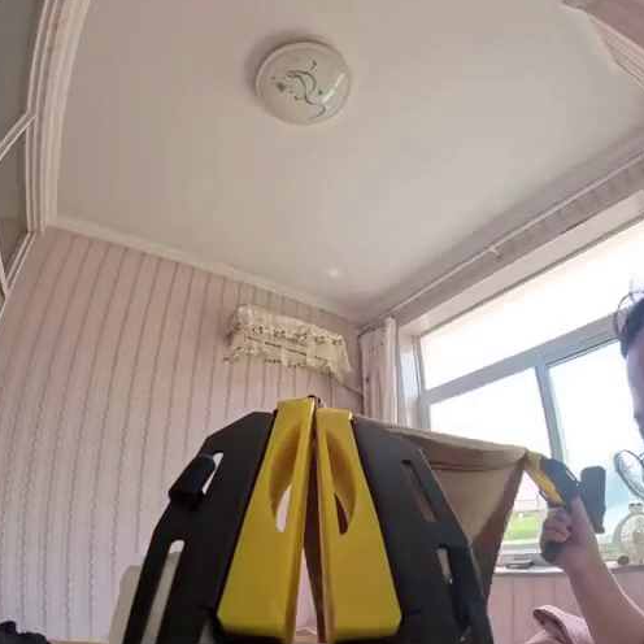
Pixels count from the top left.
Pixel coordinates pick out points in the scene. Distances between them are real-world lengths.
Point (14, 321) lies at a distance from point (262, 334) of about 1.71 metres.
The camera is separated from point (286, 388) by 2.74 metres.
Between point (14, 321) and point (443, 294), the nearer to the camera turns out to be point (14, 321).
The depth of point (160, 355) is 2.26 metres.
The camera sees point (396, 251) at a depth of 2.80 metres.
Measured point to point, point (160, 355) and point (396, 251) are 1.87 metres apart.
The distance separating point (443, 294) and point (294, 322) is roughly 1.26 metres.
